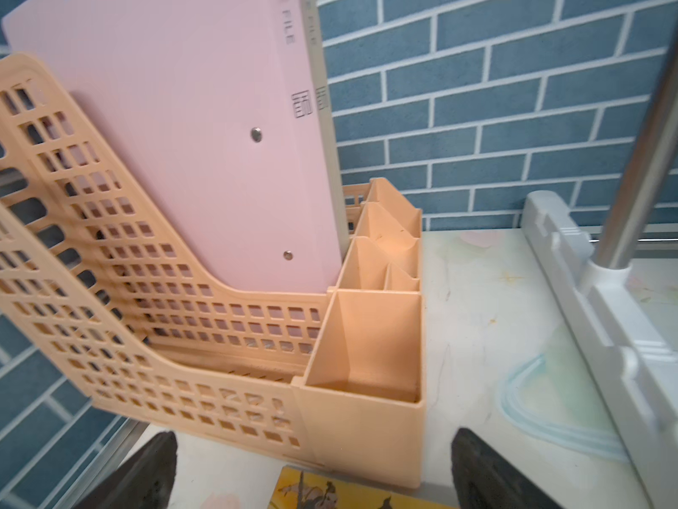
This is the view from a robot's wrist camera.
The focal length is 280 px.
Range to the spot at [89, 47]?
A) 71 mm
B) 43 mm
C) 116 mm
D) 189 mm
D)
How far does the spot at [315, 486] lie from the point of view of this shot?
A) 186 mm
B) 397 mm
A)
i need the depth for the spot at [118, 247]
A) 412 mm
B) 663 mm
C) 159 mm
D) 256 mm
D)
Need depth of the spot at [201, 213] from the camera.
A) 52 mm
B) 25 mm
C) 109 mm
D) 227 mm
D)
